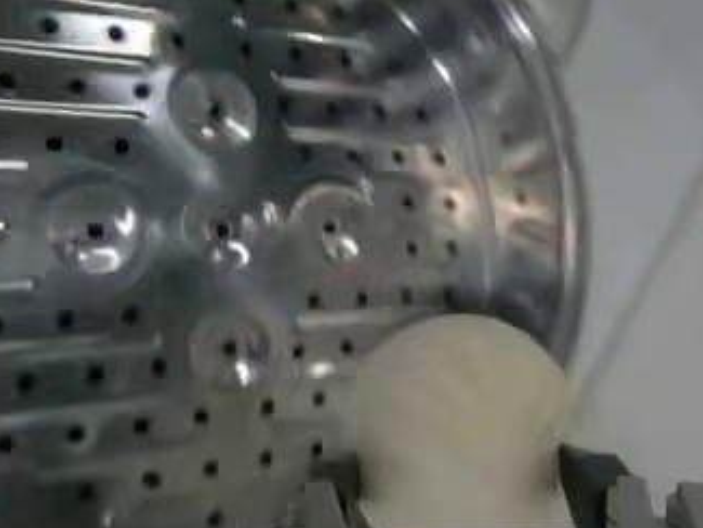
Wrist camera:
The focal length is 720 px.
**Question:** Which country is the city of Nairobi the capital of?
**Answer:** Nairobi is the capital of Kenya.

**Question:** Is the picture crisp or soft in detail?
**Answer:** The picture is rather soft and blurry, with little fine detail.

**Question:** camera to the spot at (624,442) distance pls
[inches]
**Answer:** 20.7 in

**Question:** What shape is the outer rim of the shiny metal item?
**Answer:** The rim is curved, like part of a circle.

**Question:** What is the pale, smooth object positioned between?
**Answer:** The dark gripper fingers

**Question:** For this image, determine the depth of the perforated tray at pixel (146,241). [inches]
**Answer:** 12.2 in

